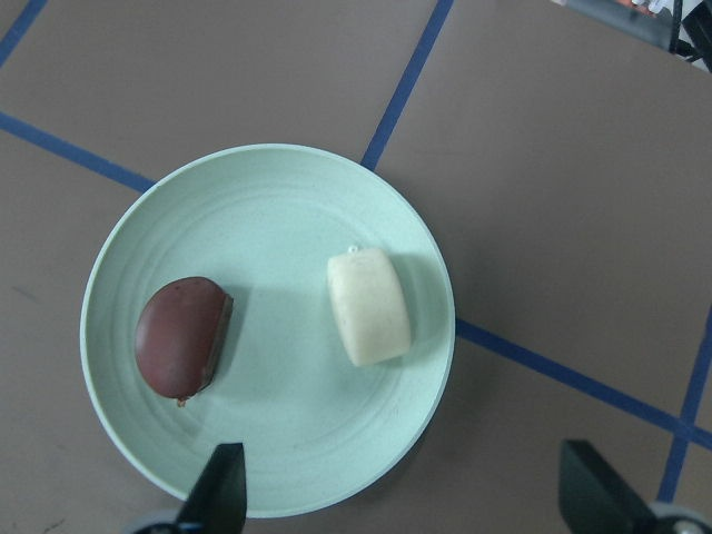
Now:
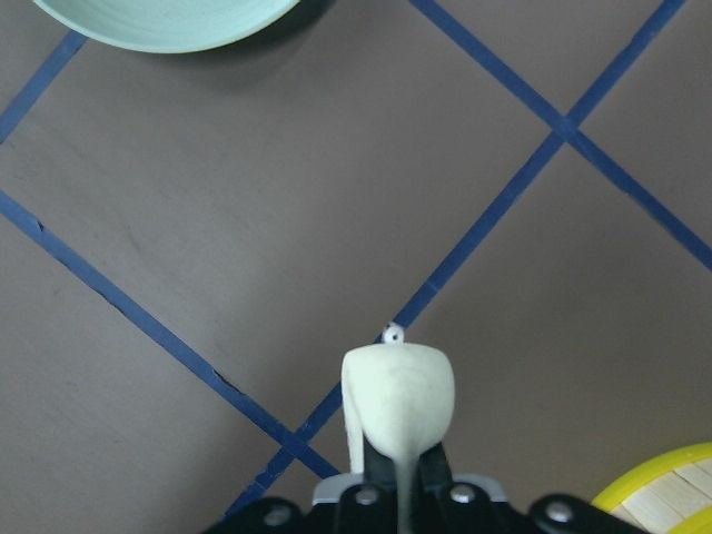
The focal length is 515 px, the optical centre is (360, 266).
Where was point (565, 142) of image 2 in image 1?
[689, 442]
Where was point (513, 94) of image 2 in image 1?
[629, 413]
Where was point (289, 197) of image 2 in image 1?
out of view
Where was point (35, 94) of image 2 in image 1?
out of view
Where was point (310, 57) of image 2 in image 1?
[440, 441]
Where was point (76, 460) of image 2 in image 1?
out of view
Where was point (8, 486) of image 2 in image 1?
out of view
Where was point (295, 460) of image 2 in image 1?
out of view
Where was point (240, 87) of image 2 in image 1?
[384, 493]
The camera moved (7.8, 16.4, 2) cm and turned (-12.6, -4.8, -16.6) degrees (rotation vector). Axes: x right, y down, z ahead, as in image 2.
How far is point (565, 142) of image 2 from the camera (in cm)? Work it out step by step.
In image 1: (689, 442)
Lens distortion: small
Without the rotation = (689, 442) rotated by (12.6, 4.8, 16.6) degrees = (679, 419)
Shift in y = 419 - 142 = 277 px
Pixels from centre = 419 - 266 = 153 px
Depth = (focal length * move down - pixels from centre * move ahead) / shift = (515 * 16.4 - 153 * 2) / 277 = (8446 - 306) / 277 = 8140 / 277 = 29.4 cm
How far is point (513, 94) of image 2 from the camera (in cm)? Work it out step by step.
In image 1: (629, 413)
Lens distortion: small
Without the rotation = (629, 413) rotated by (12.6, 4.8, 16.6) degrees = (632, 376)
Shift in y = 376 - 94 = 282 px
Pixels from centre = 376 - 266 = 110 px
Depth = (focal length * move down - pixels from centre * move ahead) / shift = (515 * 16.4 - 110 * 2) / 282 = (8446 - 220) / 282 = 8226 / 282 = 29.2 cm
